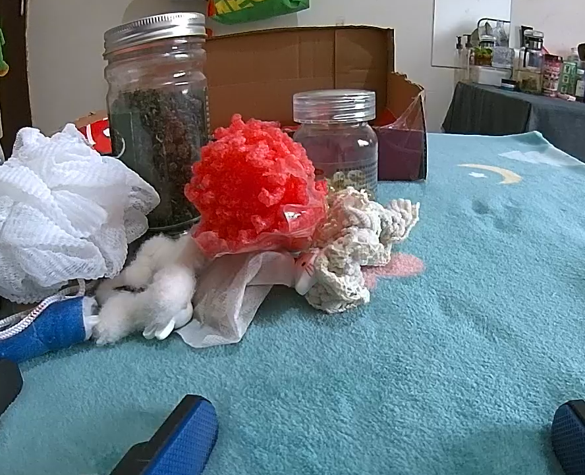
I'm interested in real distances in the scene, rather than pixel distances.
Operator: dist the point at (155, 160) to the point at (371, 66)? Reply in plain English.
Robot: 15.4 inches
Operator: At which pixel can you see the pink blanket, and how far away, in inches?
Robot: I can't find the pink blanket in this picture.
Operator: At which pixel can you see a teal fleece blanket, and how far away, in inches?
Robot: (518, 289), 6.2 inches
